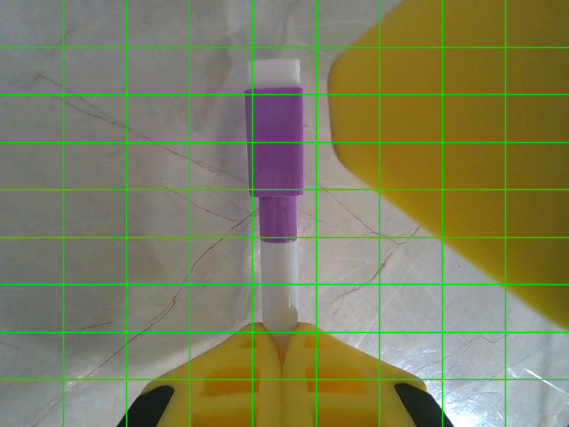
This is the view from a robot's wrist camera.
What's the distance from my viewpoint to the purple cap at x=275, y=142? Roughly 3.0 inches.
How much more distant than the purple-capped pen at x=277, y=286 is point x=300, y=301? By about 1.1 inches.
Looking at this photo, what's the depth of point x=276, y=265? Point x=276, y=265 sits about 3.2 inches away.
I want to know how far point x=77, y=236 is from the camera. Approximately 3.0 inches.
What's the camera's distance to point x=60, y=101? Roughly 2.7 inches from the viewpoint.
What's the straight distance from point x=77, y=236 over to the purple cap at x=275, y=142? I get 1.9 inches.
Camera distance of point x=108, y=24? It's about 2.8 inches away.
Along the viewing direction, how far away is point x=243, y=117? Approximately 3.5 inches.
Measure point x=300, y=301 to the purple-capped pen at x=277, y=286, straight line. I'd say 1.2 inches.
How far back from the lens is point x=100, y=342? Point x=100, y=342 sits about 3.3 inches away.
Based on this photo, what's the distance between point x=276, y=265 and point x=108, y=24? roughly 2.4 inches
